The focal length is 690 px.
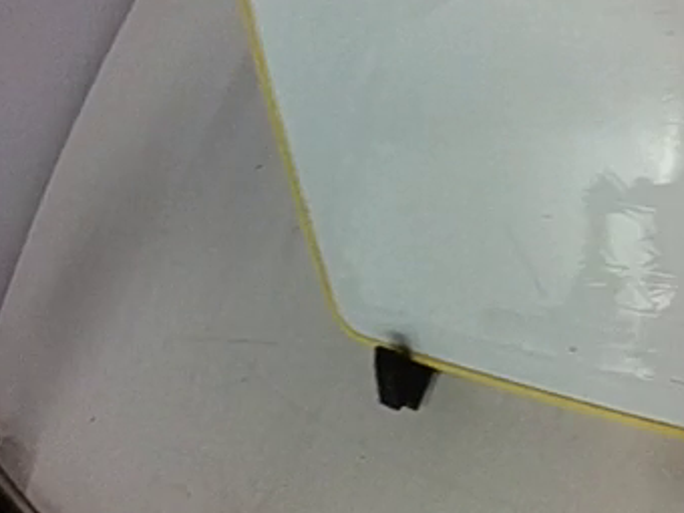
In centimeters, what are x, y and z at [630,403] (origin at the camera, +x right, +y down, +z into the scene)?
(11.3, 6.0, 25.4)

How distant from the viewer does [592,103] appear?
0.197 metres

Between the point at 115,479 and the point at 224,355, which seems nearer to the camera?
the point at 224,355

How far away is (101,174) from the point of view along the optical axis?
637 mm

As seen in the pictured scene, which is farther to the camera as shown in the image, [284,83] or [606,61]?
[284,83]

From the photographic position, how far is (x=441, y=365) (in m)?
0.318

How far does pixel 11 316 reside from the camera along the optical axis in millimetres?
673

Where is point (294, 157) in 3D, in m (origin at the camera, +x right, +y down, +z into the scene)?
(-0.021, -0.044, 0.308)

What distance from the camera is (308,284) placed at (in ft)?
1.386

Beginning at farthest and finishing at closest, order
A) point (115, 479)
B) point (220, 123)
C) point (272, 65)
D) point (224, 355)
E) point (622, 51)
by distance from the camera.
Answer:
point (220, 123) → point (115, 479) → point (224, 355) → point (272, 65) → point (622, 51)

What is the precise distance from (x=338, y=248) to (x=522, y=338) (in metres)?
0.096

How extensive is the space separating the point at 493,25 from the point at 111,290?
440 mm

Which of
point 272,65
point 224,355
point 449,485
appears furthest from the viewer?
point 224,355

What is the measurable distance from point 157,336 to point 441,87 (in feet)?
1.110

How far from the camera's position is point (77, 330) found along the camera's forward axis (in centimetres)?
57.6

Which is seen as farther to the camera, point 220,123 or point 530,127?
point 220,123

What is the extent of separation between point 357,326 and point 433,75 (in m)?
0.153

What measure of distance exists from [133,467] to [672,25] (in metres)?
0.449

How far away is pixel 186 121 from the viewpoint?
22.45 inches

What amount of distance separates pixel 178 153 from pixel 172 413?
0.704 ft

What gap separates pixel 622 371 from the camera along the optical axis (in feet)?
0.812

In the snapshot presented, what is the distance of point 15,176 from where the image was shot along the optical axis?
27.68 inches

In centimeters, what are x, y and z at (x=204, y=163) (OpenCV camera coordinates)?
(-10.8, -7.1, 53.2)
